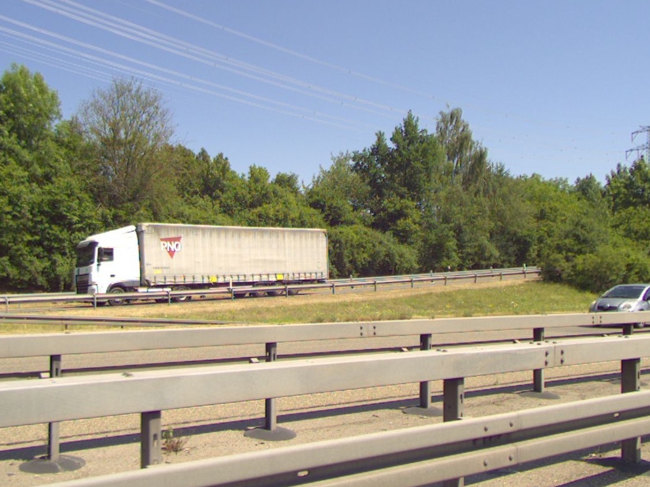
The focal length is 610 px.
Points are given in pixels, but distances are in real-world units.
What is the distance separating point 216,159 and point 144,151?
778 cm

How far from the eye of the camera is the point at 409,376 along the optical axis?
355 cm

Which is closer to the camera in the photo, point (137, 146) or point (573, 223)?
point (137, 146)

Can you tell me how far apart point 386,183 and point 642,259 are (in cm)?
2442

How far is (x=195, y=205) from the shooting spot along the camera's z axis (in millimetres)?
45697

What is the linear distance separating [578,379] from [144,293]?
24365 millimetres

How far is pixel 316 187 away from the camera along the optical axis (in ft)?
199

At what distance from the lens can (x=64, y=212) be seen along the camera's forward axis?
1443 inches

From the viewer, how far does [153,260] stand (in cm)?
3162

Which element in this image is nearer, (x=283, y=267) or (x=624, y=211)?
(x=283, y=267)

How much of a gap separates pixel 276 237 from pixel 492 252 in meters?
41.7

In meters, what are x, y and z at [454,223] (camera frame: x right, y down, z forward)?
(13.82, -2.07, 68.18)

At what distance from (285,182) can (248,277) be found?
20.8 meters

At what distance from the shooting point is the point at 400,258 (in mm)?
59107

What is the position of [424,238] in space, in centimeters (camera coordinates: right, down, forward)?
(1015, -43, 6455)

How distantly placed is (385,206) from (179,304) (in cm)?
3380

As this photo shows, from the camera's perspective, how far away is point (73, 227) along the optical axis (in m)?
39.1

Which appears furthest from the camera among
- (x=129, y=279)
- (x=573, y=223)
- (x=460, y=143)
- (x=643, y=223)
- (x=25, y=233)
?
(x=460, y=143)

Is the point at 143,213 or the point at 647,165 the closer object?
the point at 143,213

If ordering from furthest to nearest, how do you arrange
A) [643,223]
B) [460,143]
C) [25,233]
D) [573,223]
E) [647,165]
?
[460,143]
[647,165]
[643,223]
[573,223]
[25,233]

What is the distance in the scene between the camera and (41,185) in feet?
137

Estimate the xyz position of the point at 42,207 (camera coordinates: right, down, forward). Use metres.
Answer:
(-17.19, -2.13, 35.78)

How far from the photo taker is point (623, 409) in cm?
457
